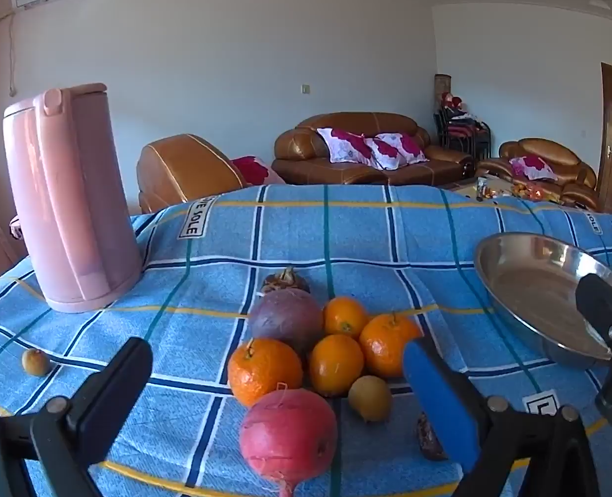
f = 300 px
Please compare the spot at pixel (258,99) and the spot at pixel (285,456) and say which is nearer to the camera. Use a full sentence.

Of the spot at pixel (258,99) and the spot at pixel (285,456), the camera is closer to the spot at pixel (285,456).

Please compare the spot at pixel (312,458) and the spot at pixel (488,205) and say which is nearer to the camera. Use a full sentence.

Of the spot at pixel (312,458) and the spot at pixel (488,205), the camera is closer to the spot at pixel (312,458).

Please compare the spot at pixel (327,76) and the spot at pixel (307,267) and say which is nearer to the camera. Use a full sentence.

Of the spot at pixel (327,76) and the spot at pixel (307,267), the camera is closer to the spot at pixel (307,267).

